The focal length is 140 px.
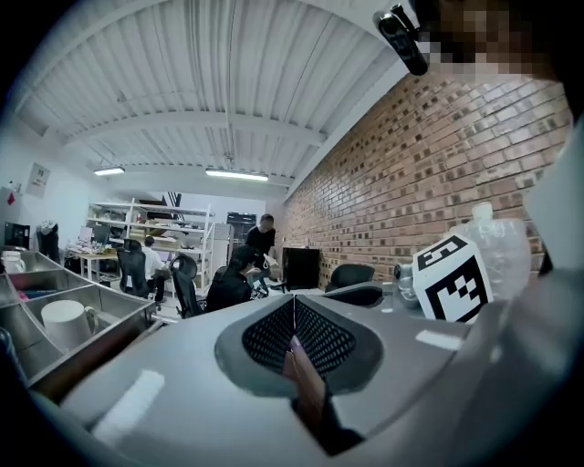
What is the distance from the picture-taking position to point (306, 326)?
8.7 centimetres

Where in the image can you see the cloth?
(306, 387)

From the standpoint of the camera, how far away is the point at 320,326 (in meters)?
0.073

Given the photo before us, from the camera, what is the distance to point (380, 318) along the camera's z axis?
2.41 inches

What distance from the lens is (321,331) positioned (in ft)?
0.236
